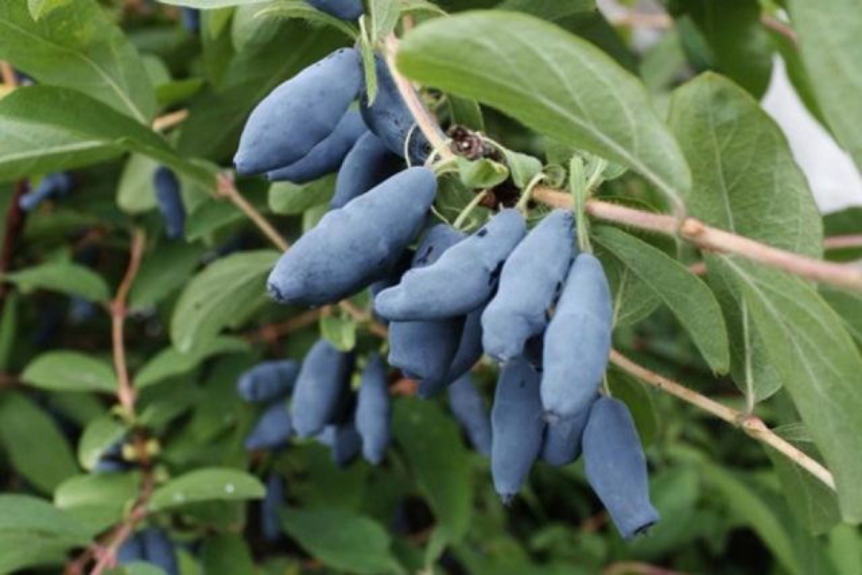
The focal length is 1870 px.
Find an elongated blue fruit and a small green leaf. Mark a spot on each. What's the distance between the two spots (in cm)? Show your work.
Elongated blue fruit: at (354, 243), depth ≈ 23.5 cm
Small green leaf: at (547, 86), depth ≈ 22.2 cm
Difference in the image plane ≈ 3.0 cm
Depth difference = 23.5 - 22.2 = 1.3 cm
Straight-line distance = √(difference in the image plane² + depth difference²) = √(3.0² + 1.3²) = 3.3 cm
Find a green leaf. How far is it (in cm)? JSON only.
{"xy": [744, 198], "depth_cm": 25.9}
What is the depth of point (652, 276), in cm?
25.5
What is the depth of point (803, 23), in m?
0.23
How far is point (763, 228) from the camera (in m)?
0.26
